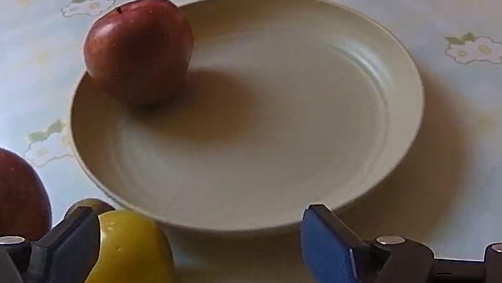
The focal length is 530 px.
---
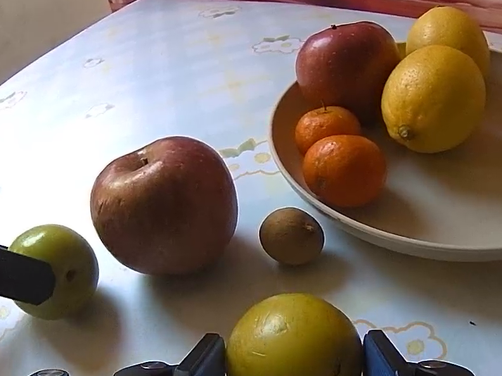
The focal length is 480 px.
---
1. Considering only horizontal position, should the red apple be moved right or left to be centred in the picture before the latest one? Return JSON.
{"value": "right"}
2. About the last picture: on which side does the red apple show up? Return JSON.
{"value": "left"}
